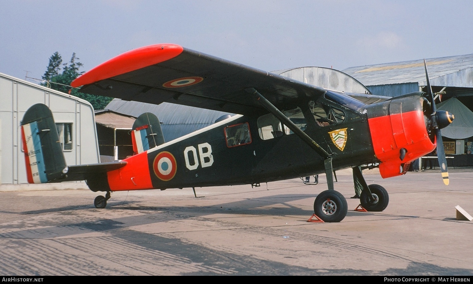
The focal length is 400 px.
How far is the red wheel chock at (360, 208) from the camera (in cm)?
950.0
